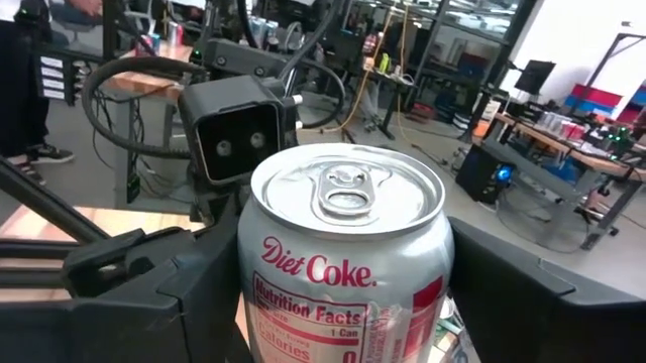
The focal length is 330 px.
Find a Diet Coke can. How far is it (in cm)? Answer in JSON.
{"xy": [346, 237], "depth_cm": 7.3}
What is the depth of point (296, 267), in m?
0.075
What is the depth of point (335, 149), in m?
0.106
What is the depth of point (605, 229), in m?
2.849
